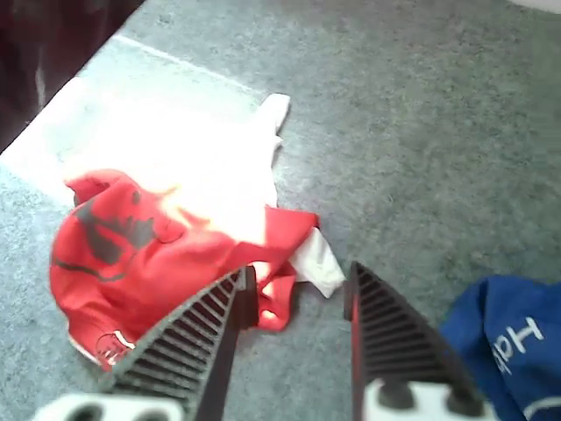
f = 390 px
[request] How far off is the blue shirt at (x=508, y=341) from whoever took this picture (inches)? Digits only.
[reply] 9.8
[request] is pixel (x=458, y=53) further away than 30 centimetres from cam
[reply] Yes.
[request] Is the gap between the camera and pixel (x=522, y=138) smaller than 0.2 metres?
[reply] No.
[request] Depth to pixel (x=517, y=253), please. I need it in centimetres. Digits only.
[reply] 31.7
